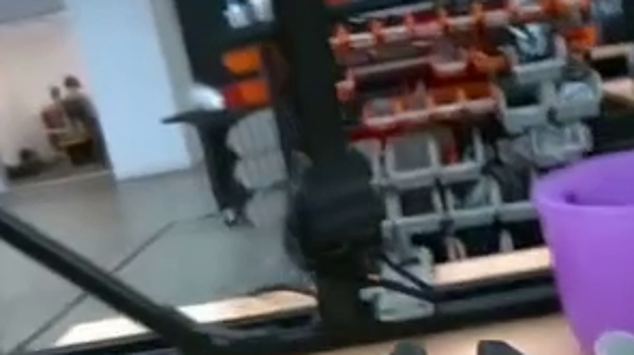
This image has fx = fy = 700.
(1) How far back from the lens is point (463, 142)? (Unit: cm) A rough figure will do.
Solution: Roughly 222 centimetres.
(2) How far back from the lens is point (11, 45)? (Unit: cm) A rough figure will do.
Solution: Roughly 507 centimetres.
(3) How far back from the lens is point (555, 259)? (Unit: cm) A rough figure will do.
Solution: Roughly 50 centimetres.
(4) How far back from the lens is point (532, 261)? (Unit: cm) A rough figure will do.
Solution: Roughly 70 centimetres.
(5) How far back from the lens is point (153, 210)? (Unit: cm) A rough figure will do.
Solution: Roughly 469 centimetres.
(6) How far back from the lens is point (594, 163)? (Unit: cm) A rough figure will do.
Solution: Roughly 55 centimetres.
